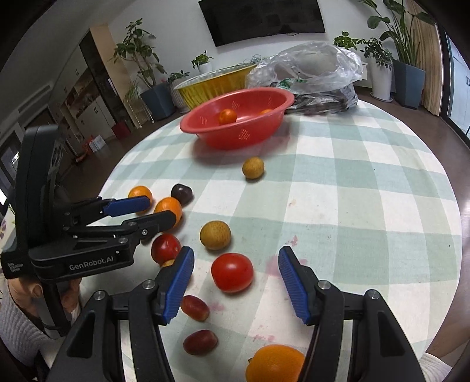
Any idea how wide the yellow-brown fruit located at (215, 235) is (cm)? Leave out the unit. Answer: 2.9
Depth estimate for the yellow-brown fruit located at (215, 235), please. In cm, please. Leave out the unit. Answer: 15.4
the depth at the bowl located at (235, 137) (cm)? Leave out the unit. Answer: 23.9
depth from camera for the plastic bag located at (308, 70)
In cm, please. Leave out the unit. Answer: 32.2
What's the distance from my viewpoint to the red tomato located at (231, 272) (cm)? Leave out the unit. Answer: 12.3
